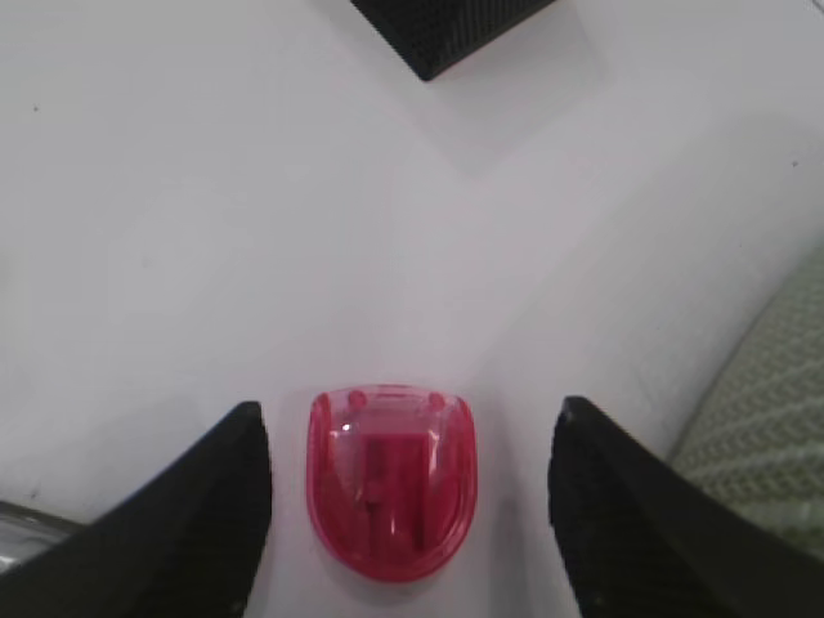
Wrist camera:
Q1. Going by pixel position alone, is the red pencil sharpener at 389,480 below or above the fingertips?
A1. Below

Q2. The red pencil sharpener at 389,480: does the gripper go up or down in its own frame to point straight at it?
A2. Down

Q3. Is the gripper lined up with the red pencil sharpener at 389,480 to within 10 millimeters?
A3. No

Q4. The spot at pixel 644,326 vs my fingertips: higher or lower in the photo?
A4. Higher

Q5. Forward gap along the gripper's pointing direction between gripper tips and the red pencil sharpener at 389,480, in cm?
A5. 0.6 centimeters

